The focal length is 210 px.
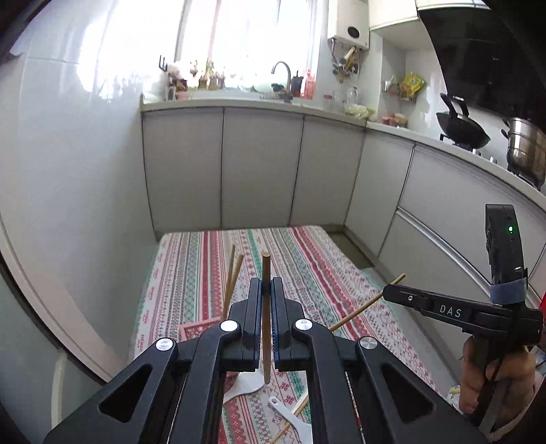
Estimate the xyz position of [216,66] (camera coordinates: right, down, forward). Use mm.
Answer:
(-371, -1216, 1163)

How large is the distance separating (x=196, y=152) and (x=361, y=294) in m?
0.911

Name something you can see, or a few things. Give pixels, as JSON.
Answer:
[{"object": "glossy wall", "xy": [68, 153]}, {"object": "wok", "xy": [460, 128]}, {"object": "brown chopstick", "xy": [265, 321]}]

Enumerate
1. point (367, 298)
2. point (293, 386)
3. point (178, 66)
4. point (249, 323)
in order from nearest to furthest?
point (249, 323) < point (293, 386) < point (367, 298) < point (178, 66)

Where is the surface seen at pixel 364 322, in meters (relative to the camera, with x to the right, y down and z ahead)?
(0.233, 0.219, 0.424)

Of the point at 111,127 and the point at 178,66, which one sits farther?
the point at 178,66

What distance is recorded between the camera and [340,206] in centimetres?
128.8

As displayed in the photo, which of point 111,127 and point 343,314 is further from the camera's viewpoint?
point 111,127

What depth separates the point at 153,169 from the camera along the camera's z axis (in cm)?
90.7

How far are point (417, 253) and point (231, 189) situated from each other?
3.193ft

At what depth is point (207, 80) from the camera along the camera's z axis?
1169 mm

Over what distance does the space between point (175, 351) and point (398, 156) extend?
1.106m

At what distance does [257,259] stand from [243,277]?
0.283 feet

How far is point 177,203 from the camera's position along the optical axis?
1034mm

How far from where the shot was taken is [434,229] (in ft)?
2.210

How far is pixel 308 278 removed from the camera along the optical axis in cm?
55.5

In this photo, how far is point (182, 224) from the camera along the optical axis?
1.102 meters

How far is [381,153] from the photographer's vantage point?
0.955 m
